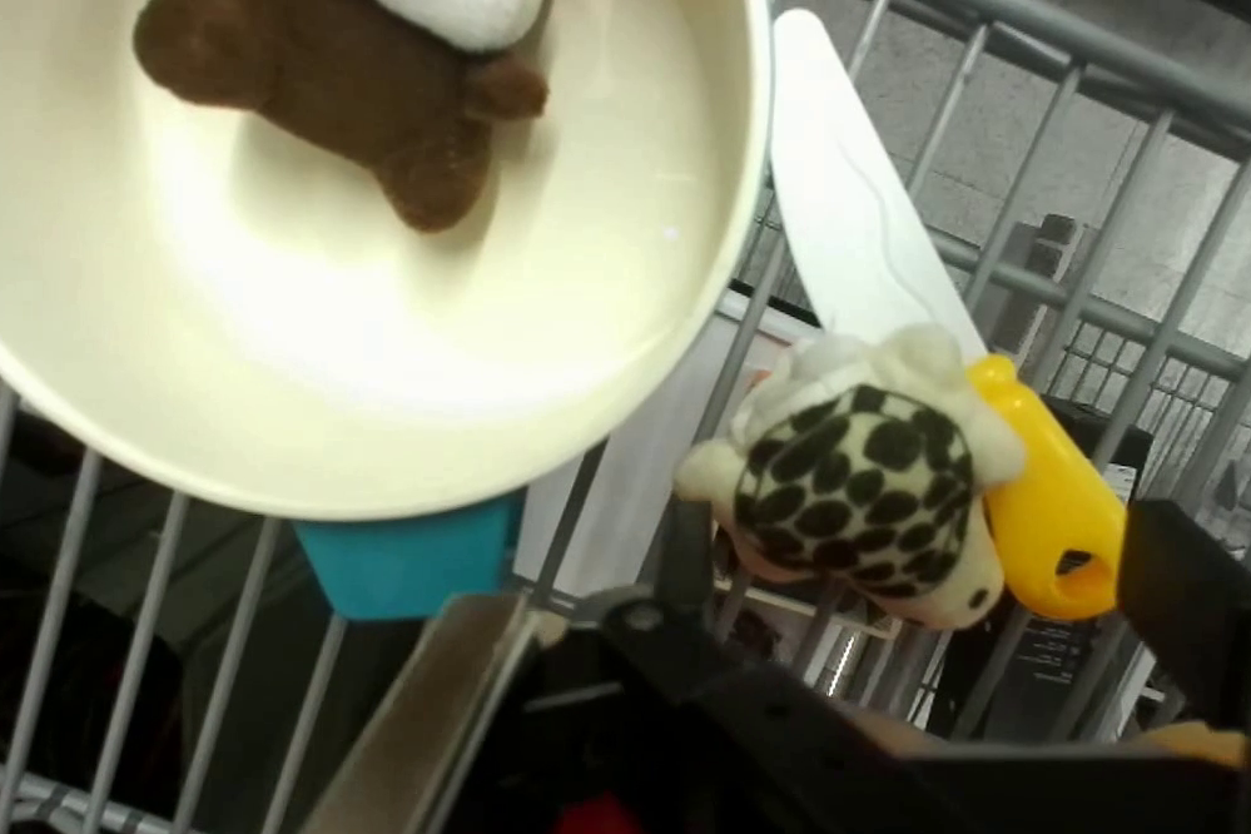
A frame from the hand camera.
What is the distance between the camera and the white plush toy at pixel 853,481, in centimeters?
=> Around 16 centimeters.
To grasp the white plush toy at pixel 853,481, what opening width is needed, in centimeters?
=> It's about 6 centimeters across.
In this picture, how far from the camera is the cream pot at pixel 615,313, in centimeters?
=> The cream pot at pixel 615,313 sits about 18 centimeters away.
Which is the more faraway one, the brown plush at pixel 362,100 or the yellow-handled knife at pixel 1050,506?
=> The yellow-handled knife is farther.
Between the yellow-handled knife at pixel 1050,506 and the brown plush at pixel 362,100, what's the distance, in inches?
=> Around 6 inches.
